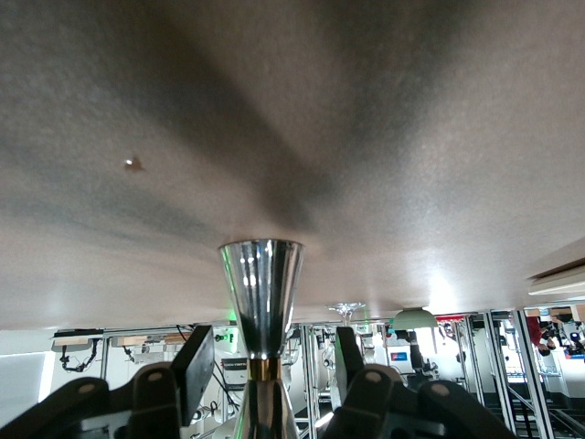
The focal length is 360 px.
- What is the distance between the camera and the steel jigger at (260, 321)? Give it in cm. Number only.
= 15.4
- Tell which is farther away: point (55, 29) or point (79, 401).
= point (79, 401)
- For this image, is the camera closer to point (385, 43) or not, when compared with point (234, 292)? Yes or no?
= yes
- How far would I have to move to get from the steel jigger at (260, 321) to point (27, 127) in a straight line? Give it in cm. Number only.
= 11.4
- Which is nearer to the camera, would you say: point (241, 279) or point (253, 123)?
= point (253, 123)
